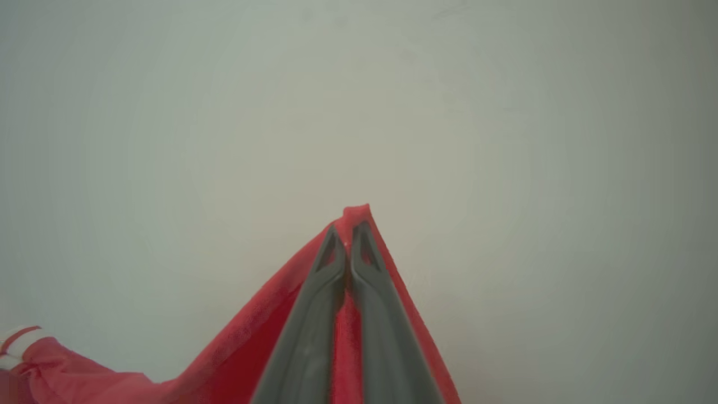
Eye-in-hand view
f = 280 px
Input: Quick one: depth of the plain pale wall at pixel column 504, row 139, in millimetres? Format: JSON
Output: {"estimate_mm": 345}
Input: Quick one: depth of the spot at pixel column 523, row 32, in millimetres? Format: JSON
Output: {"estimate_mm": 323}
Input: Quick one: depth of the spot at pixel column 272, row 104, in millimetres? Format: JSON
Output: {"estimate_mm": 418}
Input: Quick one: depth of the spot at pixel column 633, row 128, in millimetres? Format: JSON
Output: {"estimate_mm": 256}
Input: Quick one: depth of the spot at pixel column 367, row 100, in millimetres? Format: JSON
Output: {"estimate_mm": 387}
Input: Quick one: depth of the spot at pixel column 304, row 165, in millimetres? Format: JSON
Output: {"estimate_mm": 432}
